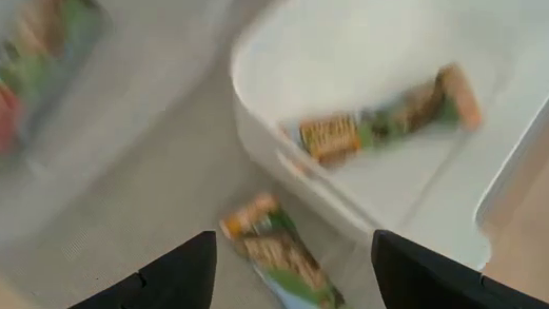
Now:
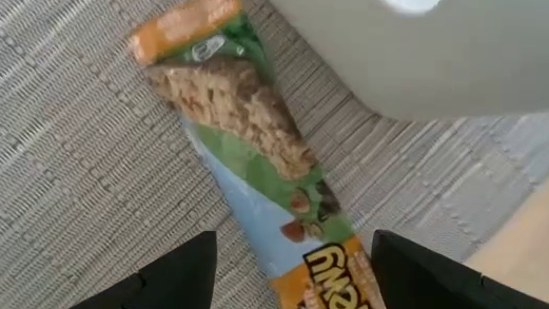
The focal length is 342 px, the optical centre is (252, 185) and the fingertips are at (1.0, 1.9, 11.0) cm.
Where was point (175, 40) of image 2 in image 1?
[245, 223]
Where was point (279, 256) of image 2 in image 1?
out of view
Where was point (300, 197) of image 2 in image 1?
[324, 299]
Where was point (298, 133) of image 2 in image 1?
[318, 264]
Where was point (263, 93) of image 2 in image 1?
[295, 245]
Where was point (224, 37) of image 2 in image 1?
[271, 218]
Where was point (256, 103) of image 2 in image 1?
[293, 251]
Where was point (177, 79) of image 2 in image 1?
[250, 245]
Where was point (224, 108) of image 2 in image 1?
[278, 257]
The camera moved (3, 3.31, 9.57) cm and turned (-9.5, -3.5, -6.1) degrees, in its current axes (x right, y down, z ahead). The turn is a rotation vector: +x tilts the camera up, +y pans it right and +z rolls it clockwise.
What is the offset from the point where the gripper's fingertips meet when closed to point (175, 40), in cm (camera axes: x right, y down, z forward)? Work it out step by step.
In image 1: (245, 223)
Lens distortion: small
With the camera's turn undone = (245, 223) rotated by (9.5, 3.5, 6.1) degrees = (265, 166)
Shift in y = 166 − 40 = 126 px
Pixels from centre = 166 − 185 = -19 px
Depth = (focal length × move down − pixels from centre × move ahead) / shift = (342 × 3.31 − (-19) × 9.57) / 126 = (1132.02 − (-181.83)) / 126 = 1313.85 / 126 = 10.4 cm
Right of the camera = (x − centre x) × depth / focal length = (175 − 252) × 10.4 / 342 = -2.3 cm
Down from the camera = (y − centre y) × depth / focal length = (40 − 185) × 10.4 / 342 = -4.4 cm
Offset = (right, down, depth) − fingertips = (-2.3, -4.4, 10.4) − (1.0, 1.9, 11.0) = (-3.3, -6.3, -0.6) cm
Would closing now pinch that exact spot? no
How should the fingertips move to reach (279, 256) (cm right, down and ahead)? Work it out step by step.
In image 1: out of view, so can't triangulate
Depth by eye ≈ 10.6 cm
Right of the camera = (x − centre x) × depth / focal length = (279 − 252) × 10.6 / 342 = 0.8 cm
Down from the camera = (y − centre y) × depth / focal length = (256 − 185) × 10.6 / 342 = 2.2 cm
Offset = (right, down, depth) − fingertips = (0.8, 2.2, 10.6) − (1.0, 1.9, 11.0) = (-0.2, 0.3, -0.4) cm
Would closing now pinch that exact spot? yes
